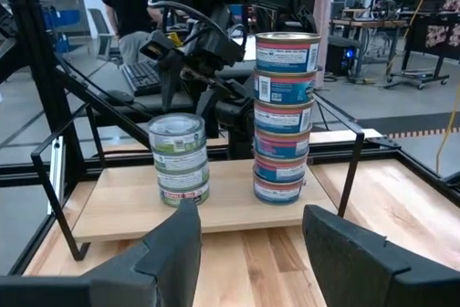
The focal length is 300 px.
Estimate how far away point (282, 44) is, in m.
0.350
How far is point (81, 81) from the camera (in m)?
0.553
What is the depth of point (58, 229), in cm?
50.3
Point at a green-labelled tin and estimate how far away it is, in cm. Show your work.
Pixel: (177, 129)
Opposite edges: (149, 136), (204, 131)
Size in the image = sqrt((204 - 149)^2 + (136 - 131)^2) = 55 px
True size: about 7.9 cm
Depth = focal length * true size / size in the image = 300 * 7.9 / 55 = 43.1 cm
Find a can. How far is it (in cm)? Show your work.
Pixel: (287, 49)
Opposite edges: (256, 52), (318, 52)
Size in the image = 318 - 256 = 62 px
True size: about 7.6 cm
Depth = focal length * true size / size in the image = 300 * 7.6 / 62 = 36.8 cm
